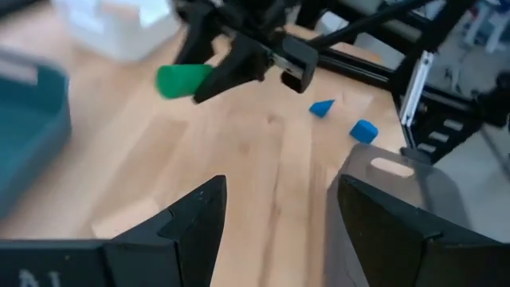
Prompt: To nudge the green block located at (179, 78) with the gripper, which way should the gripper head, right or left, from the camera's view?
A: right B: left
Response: B

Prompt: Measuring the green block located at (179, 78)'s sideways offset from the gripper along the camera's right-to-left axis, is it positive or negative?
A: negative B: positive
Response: B

